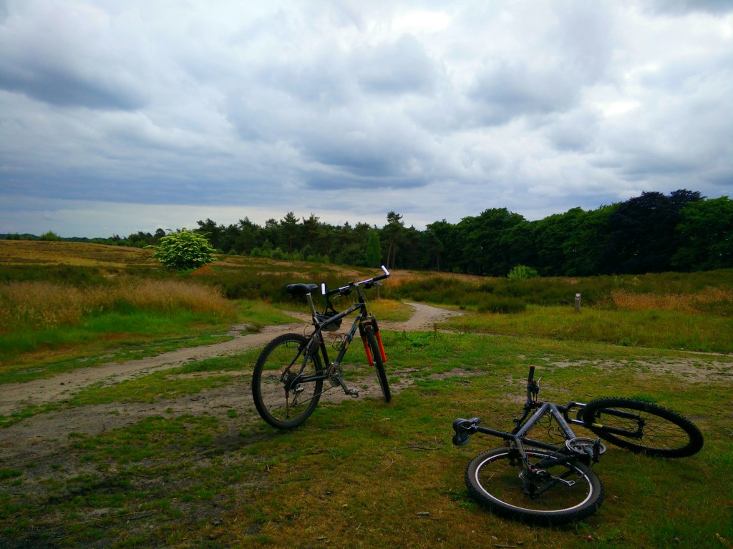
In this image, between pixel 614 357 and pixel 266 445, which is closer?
pixel 266 445

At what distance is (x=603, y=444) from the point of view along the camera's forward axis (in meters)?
3.17

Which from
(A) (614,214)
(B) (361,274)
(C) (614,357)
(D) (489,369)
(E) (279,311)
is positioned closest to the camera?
(D) (489,369)

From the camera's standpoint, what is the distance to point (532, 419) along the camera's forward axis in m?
3.40

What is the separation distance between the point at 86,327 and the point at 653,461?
40.3 ft

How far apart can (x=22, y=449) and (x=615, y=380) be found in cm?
740

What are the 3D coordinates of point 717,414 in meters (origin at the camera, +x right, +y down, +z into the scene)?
(3.97, 1.58, 4.86)

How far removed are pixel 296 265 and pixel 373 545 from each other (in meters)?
50.4

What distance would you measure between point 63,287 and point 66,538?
48.5 feet

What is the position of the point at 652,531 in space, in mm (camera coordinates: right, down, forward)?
(1697, 1528, 2549)

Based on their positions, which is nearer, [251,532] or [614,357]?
[251,532]

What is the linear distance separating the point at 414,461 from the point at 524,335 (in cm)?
1068

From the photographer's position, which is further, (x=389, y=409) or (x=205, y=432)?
(x=389, y=409)

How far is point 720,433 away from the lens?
4211 millimetres

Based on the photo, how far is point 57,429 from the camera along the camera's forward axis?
4242 mm

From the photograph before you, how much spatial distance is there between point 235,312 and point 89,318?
5178 millimetres

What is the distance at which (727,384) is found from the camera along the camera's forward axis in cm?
640

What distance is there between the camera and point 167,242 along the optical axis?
28531mm

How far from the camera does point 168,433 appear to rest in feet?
13.6

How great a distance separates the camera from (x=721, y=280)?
25.7 m

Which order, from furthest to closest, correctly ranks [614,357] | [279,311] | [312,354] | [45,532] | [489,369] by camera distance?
[279,311] → [614,357] → [489,369] → [312,354] → [45,532]

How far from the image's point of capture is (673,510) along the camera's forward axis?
9.14 feet

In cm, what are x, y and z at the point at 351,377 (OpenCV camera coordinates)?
(-24, 158, 660)
